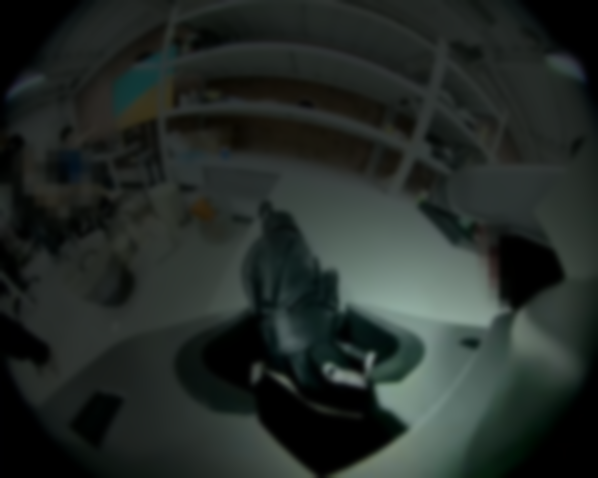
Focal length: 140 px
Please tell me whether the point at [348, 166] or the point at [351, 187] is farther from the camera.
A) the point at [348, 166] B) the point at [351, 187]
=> A
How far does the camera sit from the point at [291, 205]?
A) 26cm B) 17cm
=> A
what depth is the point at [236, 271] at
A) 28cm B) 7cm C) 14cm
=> C
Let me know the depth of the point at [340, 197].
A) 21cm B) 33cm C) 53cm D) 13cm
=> B
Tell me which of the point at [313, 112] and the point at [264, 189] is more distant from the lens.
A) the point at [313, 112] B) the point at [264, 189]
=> B
